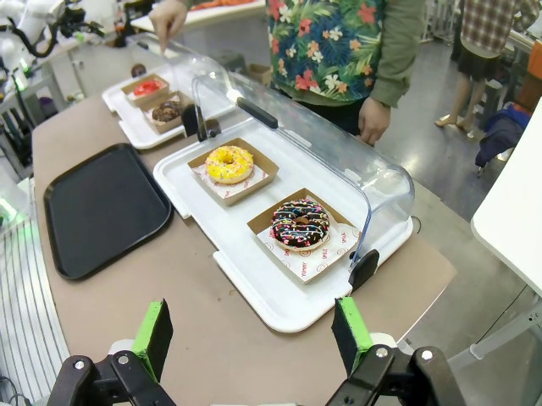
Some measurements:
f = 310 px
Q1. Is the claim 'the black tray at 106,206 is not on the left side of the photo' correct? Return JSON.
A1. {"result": "no"}

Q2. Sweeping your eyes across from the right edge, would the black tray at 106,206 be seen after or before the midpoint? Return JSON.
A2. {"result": "after"}

